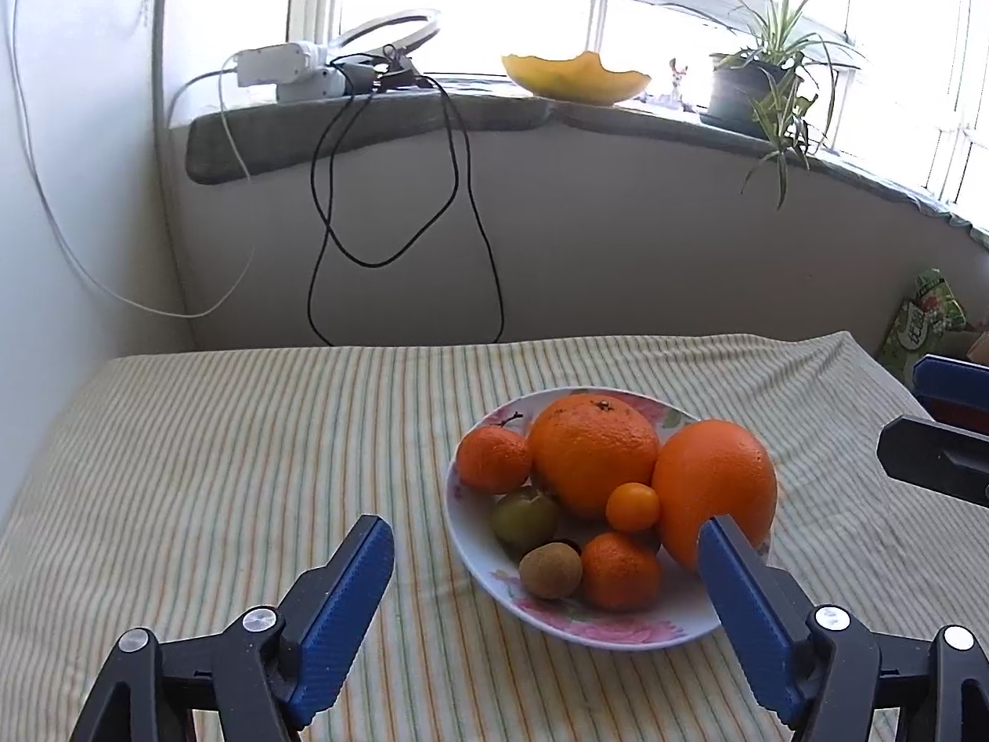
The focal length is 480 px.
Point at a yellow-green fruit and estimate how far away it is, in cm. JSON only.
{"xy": [553, 566], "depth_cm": 19.7}
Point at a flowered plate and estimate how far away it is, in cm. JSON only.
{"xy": [683, 613], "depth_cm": 20.3}
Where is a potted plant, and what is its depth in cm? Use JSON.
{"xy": [766, 89], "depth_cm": 45.3}
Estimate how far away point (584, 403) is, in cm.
25.8
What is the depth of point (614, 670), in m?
0.196
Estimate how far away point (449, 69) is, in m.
1.034
